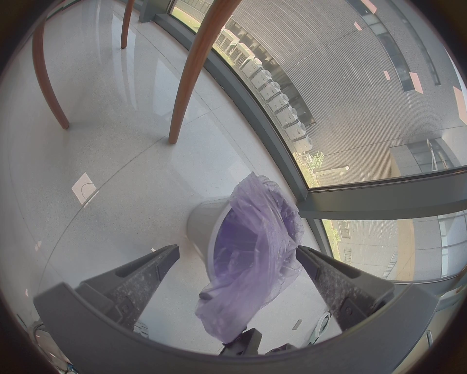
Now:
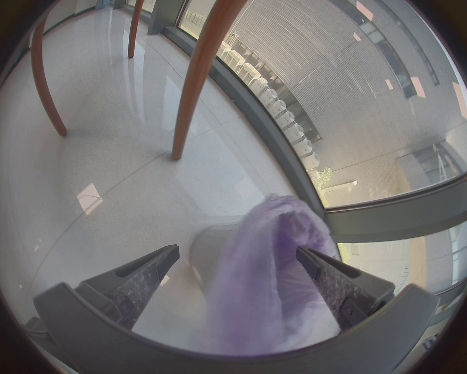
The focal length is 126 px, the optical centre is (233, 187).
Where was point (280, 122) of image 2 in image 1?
[273, 104]
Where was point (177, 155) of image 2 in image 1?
[173, 141]
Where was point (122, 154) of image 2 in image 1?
[121, 142]
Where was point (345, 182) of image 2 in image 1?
[338, 166]
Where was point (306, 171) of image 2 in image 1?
[296, 154]
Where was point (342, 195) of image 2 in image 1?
[332, 178]
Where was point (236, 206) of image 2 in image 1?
[227, 186]
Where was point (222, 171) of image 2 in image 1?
[215, 154]
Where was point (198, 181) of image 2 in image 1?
[192, 163]
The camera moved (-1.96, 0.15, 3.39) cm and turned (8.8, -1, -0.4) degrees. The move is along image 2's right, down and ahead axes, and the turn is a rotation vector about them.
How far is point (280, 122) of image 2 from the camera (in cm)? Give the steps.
Same point in image 1: (273, 104)
Lens distortion: too large to triangulate
Depth: about 49.9 cm
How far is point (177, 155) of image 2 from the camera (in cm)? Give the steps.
Same point in image 1: (173, 141)
Lens distortion: too large to triangulate
Depth: about 29.7 cm
